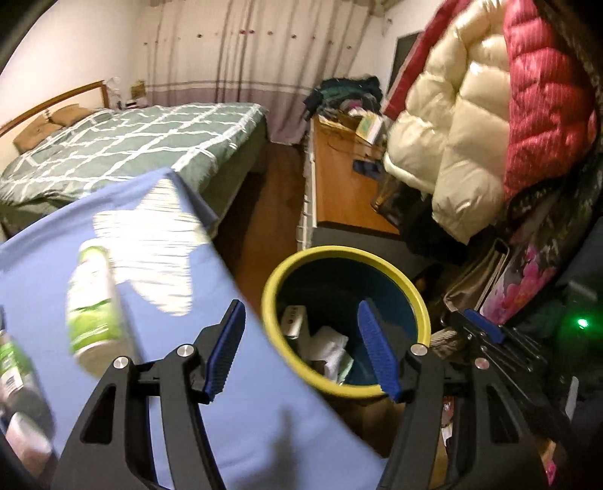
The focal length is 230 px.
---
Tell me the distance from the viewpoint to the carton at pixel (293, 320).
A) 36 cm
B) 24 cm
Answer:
A)
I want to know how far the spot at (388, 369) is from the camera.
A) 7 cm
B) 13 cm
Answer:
A)
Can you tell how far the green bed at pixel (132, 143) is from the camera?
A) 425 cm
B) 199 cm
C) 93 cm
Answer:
C)
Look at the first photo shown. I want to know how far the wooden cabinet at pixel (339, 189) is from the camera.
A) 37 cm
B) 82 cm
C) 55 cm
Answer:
B)
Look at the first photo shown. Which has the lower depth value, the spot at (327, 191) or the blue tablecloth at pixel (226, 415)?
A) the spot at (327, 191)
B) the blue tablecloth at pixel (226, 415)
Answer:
B)
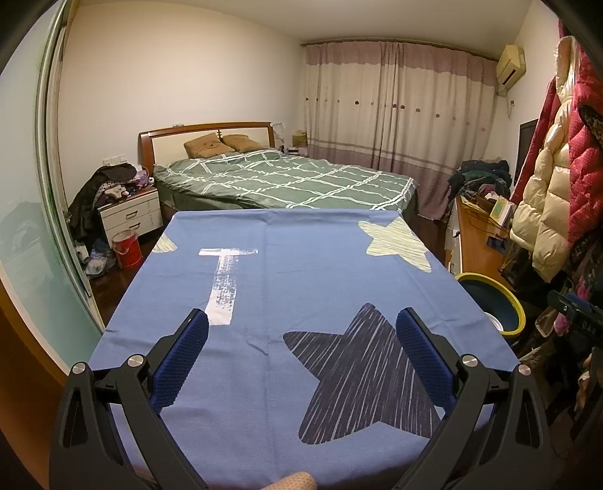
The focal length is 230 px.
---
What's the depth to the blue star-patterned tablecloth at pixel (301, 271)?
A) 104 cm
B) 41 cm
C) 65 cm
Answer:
B)
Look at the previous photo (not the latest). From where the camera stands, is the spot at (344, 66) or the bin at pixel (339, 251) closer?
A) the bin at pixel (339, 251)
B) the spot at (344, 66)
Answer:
A)
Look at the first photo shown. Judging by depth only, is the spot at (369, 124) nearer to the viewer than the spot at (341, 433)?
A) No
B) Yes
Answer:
A)
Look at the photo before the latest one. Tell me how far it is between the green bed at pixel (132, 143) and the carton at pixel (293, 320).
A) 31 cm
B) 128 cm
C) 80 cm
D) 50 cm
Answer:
B)
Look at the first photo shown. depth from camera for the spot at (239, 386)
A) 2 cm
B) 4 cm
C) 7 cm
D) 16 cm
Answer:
D)
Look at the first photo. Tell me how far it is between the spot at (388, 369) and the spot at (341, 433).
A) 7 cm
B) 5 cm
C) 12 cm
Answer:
C)
